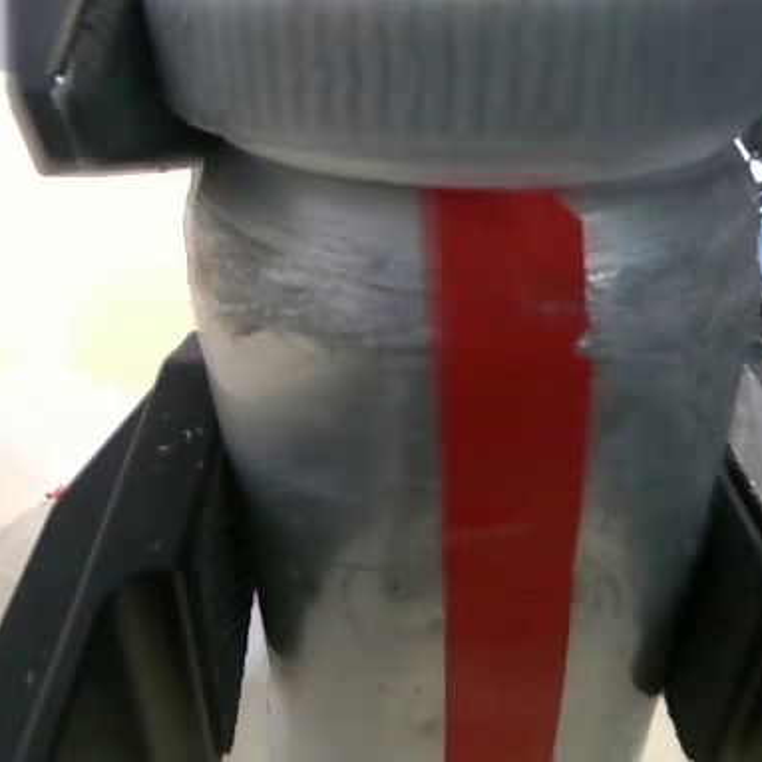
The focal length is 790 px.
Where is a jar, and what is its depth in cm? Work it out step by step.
Position in the image: (508, 466)
Endpoints: (197, 331), (749, 331)
Size in pixels = 749 − 197 = 552 px
Physical size ≈ 4.2 cm
Distance = focal length × physical size / size in pixels = 790 × 4.2 / 552 = 6.0 cm
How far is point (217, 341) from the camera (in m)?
0.061
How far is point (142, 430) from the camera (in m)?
0.067
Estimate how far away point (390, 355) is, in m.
0.054
